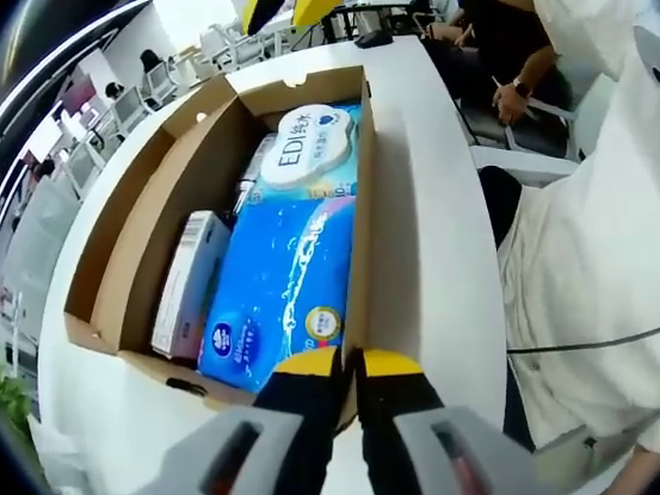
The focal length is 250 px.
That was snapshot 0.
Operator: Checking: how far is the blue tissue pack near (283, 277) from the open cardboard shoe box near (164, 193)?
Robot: Approximately 14.3 centimetres
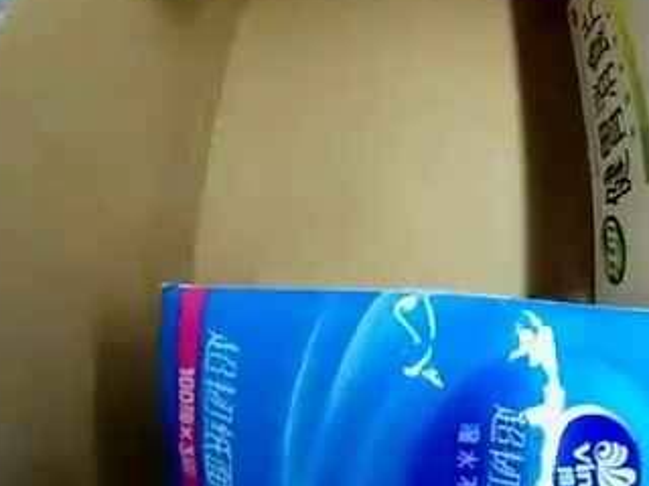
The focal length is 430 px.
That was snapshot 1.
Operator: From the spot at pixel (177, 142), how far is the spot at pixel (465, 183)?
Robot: Approximately 8.4 centimetres
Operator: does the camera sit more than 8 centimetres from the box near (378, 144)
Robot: Yes
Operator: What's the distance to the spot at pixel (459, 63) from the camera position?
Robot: Approximately 12.9 centimetres
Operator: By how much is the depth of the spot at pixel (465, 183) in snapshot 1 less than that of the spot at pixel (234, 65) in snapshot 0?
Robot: 160.9 centimetres
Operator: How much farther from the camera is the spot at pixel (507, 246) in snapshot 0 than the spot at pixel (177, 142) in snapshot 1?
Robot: 13.3 centimetres
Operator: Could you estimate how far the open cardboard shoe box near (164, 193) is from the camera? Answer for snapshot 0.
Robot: Approximately 18.6 centimetres
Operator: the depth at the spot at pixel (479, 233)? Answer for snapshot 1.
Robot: Approximately 11.5 centimetres
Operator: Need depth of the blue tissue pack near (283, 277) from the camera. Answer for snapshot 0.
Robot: Approximately 14.7 centimetres
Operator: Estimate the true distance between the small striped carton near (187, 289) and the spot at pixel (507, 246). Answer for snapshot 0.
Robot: Approximately 33.3 centimetres
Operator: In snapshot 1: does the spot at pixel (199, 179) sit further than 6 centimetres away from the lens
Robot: Yes
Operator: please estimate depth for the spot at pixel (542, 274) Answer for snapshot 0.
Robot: Approximately 19.1 centimetres
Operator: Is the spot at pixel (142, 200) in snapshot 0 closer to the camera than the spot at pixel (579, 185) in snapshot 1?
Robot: No
